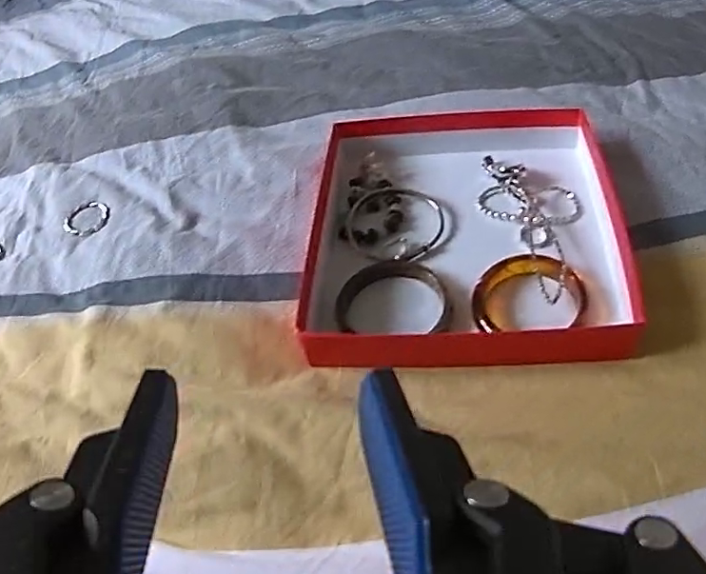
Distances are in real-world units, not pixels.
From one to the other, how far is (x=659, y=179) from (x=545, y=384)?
0.207 metres

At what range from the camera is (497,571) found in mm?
69

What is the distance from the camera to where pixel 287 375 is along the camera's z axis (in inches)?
13.83

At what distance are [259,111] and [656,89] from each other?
39.2cm

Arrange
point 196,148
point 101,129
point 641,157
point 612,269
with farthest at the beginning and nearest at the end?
point 101,129 → point 196,148 → point 641,157 → point 612,269

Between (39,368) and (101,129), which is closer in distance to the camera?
(39,368)

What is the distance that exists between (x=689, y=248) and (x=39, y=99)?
0.734 m

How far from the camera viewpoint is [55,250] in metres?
0.446

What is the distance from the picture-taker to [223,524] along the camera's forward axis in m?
0.293

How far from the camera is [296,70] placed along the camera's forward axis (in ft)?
1.911

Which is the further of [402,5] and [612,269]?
[402,5]

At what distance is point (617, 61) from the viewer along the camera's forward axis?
0.524m

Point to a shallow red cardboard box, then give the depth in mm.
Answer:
[470,339], 321 mm

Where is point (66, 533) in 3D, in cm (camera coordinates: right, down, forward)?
(-3.9, 3.6, 7.0)

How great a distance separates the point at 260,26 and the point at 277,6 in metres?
0.067

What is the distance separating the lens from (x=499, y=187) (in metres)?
0.432

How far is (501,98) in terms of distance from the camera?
1.630 ft

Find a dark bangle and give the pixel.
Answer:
[392, 307]

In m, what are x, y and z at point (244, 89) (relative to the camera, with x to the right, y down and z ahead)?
(-0.109, -0.201, 0.567)

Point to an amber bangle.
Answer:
(527,306)
